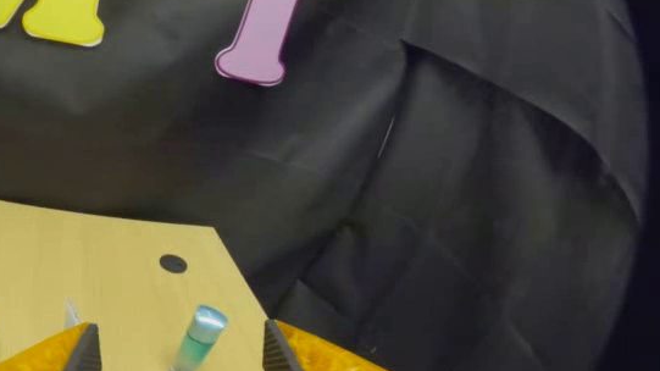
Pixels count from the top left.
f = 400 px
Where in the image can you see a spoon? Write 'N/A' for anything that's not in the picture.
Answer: N/A
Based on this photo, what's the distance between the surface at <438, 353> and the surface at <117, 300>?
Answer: 79.5 cm
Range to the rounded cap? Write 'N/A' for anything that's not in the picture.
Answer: 38.6 cm
